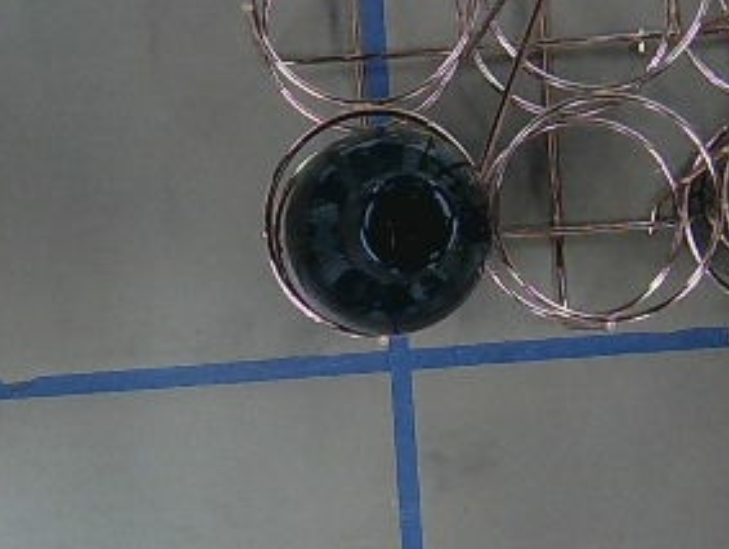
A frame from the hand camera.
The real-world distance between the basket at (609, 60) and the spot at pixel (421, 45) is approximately 9 centimeters.
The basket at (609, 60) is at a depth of 57 centimeters.
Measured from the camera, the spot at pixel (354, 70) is 57 centimeters away.
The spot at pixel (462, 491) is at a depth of 56 centimeters.
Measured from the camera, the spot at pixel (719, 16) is 57 centimeters away.
